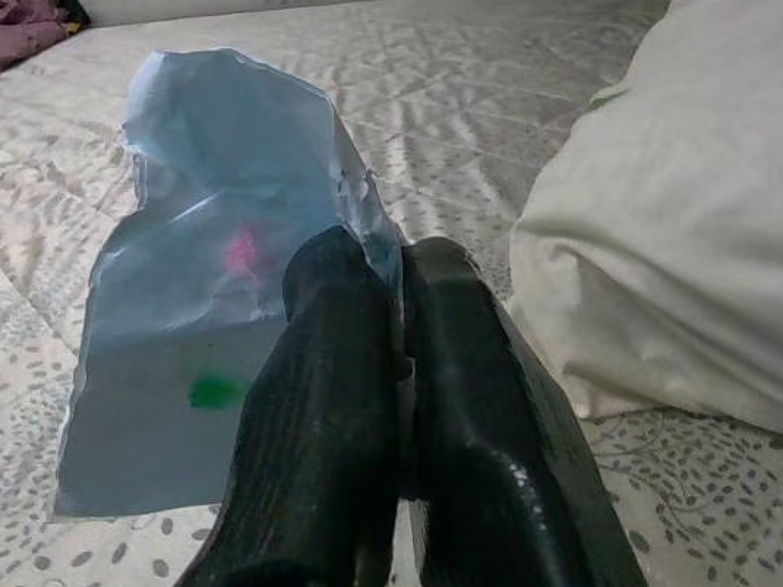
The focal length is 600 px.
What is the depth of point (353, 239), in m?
0.105
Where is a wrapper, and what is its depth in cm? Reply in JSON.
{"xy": [218, 325], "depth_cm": 11.4}
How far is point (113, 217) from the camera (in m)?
0.531
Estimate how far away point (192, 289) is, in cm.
11.8
